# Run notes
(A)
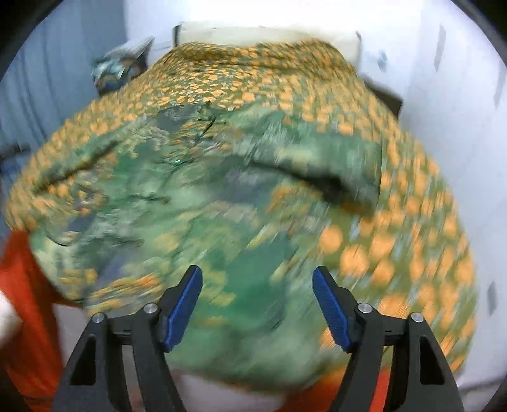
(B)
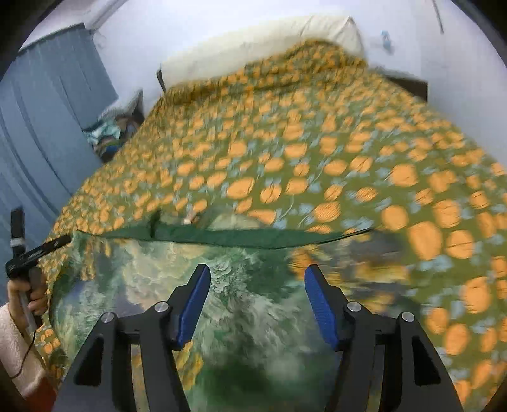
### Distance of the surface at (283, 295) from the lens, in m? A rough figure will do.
0.18

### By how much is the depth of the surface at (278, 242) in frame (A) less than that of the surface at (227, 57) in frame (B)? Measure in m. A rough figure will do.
0.88

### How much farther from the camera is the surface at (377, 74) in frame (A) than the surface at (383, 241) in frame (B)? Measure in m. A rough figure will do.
1.12

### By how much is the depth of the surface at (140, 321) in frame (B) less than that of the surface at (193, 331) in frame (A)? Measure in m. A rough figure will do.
0.11

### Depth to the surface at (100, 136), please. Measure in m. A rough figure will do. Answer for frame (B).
1.42

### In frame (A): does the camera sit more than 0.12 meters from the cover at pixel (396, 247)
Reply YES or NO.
YES.

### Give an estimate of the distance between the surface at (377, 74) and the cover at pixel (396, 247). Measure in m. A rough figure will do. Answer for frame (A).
2.13

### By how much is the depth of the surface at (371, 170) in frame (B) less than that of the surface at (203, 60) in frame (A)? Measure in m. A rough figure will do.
0.83

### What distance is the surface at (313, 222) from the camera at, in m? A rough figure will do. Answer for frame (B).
0.26

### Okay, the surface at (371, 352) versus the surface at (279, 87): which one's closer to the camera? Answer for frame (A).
surface at (371, 352)

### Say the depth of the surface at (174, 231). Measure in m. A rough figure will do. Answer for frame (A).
0.26

